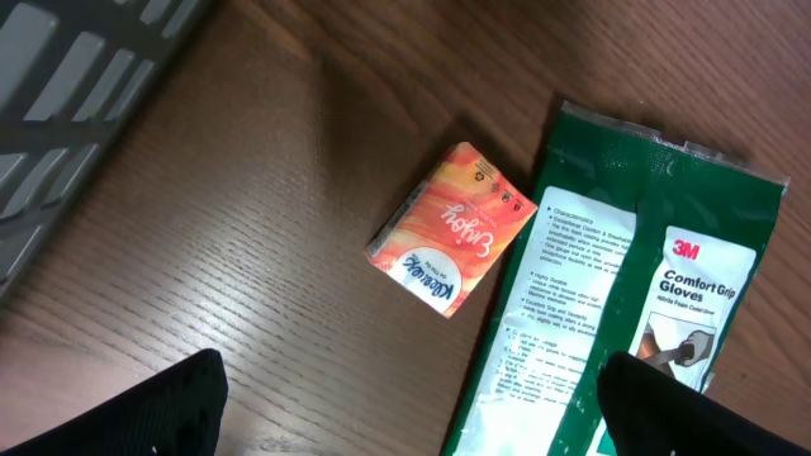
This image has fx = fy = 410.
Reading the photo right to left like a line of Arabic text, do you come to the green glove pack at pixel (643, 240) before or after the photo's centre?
Before.

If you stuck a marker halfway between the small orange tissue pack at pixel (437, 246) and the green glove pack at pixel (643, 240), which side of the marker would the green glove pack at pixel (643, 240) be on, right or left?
Right.

